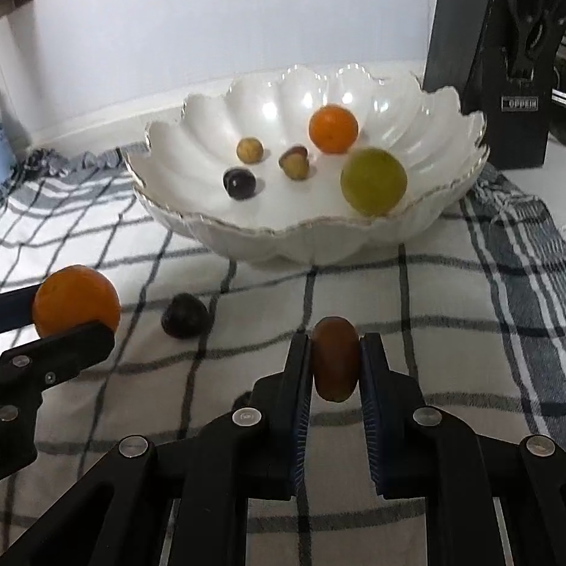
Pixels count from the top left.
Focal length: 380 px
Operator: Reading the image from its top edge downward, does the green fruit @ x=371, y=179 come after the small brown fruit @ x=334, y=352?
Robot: no
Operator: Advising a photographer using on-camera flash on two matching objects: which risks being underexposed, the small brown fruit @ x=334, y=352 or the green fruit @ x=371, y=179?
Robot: the green fruit
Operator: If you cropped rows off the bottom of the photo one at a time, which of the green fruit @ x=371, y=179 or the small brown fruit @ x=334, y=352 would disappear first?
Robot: the small brown fruit
